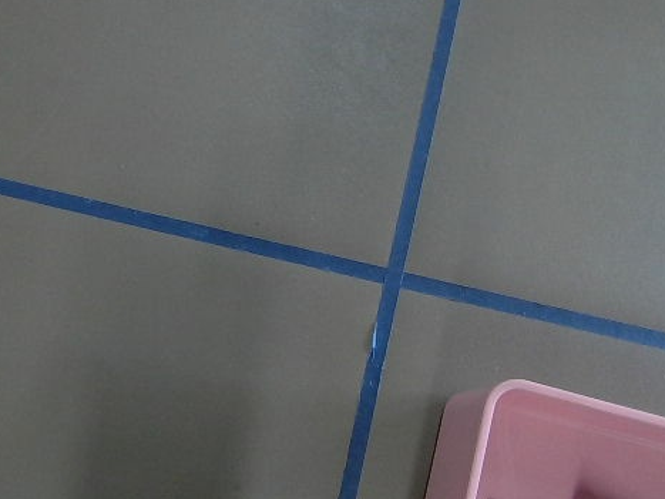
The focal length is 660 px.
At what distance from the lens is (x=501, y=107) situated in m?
0.429

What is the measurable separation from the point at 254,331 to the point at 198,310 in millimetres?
36

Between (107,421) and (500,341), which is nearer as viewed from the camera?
(107,421)

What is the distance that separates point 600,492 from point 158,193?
31.7cm

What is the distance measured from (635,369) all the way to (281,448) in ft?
0.718

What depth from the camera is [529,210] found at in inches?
16.54

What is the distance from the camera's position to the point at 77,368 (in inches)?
15.01

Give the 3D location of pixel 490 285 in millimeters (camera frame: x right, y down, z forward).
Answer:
(96, 22, 410)

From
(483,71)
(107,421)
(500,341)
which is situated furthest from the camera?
(483,71)

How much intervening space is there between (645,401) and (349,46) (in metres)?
0.284

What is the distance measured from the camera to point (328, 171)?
1.354 feet

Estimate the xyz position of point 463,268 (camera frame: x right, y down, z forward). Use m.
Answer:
(0.080, 0.012, 0.410)

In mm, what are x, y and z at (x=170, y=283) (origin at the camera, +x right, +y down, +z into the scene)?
(-99, 20, 393)

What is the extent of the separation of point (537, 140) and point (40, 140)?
1.029 ft

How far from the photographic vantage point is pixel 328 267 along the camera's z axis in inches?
15.87

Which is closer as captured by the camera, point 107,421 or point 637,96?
point 107,421

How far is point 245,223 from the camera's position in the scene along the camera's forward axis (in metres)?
0.403

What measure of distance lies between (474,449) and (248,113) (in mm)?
240

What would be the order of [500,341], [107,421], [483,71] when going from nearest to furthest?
[107,421] < [500,341] < [483,71]

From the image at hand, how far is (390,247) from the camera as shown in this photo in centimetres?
40.9

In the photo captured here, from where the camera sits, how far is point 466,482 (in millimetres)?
301

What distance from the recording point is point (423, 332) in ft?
1.319
